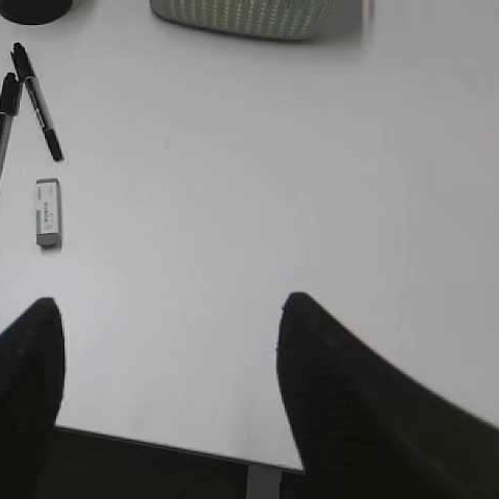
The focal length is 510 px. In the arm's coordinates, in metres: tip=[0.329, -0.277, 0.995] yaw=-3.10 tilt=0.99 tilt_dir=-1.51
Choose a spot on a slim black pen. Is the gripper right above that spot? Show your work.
Slim black pen: at (7, 106)
Going straight down, the gripper lands at: (181, 470)
Offset right in the picture ≈ -0.135 m
Offset up in the picture ≈ 0.267 m
Picture right, in the arm's axes = (cos(yaw), sin(yaw)) = (cos(-3.10), sin(-3.10)) = (-0.999, -0.042)
Picture up, in the arm's axes = (-sin(yaw), cos(yaw)) = (0.042, -0.999)
Move = offset right × picture right + offset up × picture up = -0.135 × (-0.999, -0.042) + 0.267 × (0.042, -0.999) = (0.146, -0.261) m
Goal = tip + move = (0.329, -0.277) + (0.146, -0.261) = (0.475, -0.538) m
Distance to move = √(0.146² + (-0.261)²) = 0.299 m
Lined up (within 0.02 m)? 0.299 ≥ 0.02, so no
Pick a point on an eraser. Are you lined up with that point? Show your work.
Eraser: at (47, 191)
Going straight down, the gripper lands at: (181, 470)
Offset right in the picture ≈ -0.094 m
Offset up in the picture ≈ 0.180 m
Picture right, in the arm's axes = (cos(yaw), sin(yaw)) = (cos(-3.10), sin(-3.10)) = (-0.999, -0.042)
Picture up, in the arm's axes = (-sin(yaw), cos(yaw)) = (0.042, -0.999)
Move = offset right × picture right + offset up × picture up = -0.094 × (-0.999, -0.042) + 0.180 × (0.042, -0.999) = (0.101, -0.176) m
Goal = tip + move = (0.329, -0.277) + (0.101, -0.176) = (0.430, -0.453) m
Distance to move = √(0.101² + (-0.176)²) = 0.203 m
Lined up (within 0.02 m)? 0.203 ≥ 0.02, so no
